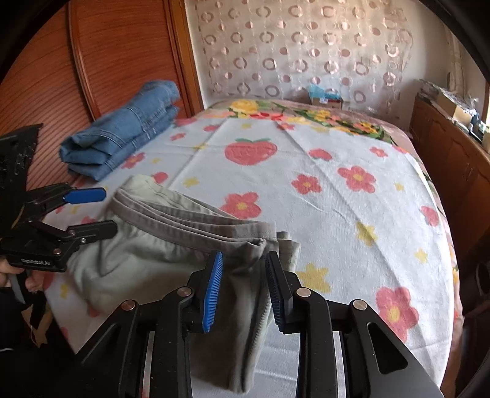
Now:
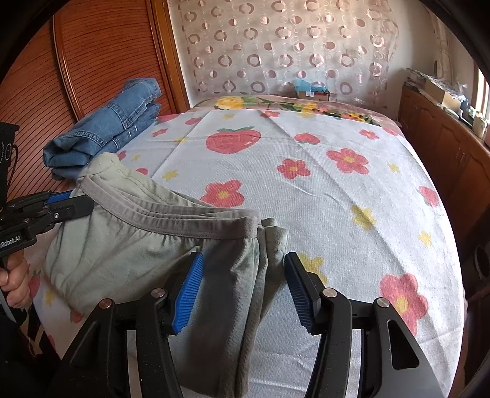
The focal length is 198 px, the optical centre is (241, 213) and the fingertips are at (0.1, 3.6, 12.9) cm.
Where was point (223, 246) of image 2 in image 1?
[241, 256]
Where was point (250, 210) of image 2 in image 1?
[266, 224]
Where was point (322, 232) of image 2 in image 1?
[329, 245]
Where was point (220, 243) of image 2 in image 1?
[238, 253]
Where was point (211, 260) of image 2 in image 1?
[228, 268]
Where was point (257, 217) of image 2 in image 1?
[273, 230]
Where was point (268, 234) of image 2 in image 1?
[281, 246]
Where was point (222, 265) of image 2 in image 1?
[238, 270]
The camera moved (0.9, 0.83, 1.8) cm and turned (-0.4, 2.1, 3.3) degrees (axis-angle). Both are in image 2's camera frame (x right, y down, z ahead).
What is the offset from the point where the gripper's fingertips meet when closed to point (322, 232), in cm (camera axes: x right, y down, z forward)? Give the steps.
In image 1: (329, 245)
Lens distortion: small
Corrected for the turn = (329, 245) rotated by (0.4, -2.1, -3.3) degrees = (322, 238)
Parallax in y = 238 - 232 = 6 px, too small to triangulate
Estimated depth: about 14.1 cm
Right of the camera: about 6.1 cm
Down from the camera: about 1.4 cm
Offset = (right, down, depth) - fingertips = (6.1, 1.4, 14.1) - (0.1, 3.6, 12.9) = (6.0, -2.2, 1.2) cm
Between the fingers? no
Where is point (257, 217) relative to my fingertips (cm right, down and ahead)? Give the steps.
In image 1: (273, 230)
Lens distortion: small
Corrected for the turn = (273, 230) rotated by (0.4, -2.1, -3.3) degrees = (266, 227)
Parallax in y = 227 - 217 = 10 px
Pixels from centre = 227 - 213 = 14 px
Depth = (focal length * move down - pixels from centre * move ahead) / parallax = (198 * 0.83 - 14 * 1.8) / 10 = (164.34 - 25.2) / 10 = 139.14 / 10 = 13.9 cm
Right of the camera = (x - centre x) * depth / focal length = (257 - 241) * 13.9 / 198 = 1.1 cm
Down from the camera = (y - centre y) * depth / focal length = (217 - 213) * 13.9 / 198 = 0.3 cm
Offset = (right, down, depth) - fingertips = (1.1, 0.3, 13.9) - (0.1, 3.6, 12.9) = (1.0, -3.3, 1.0) cm
Between the fingers? no
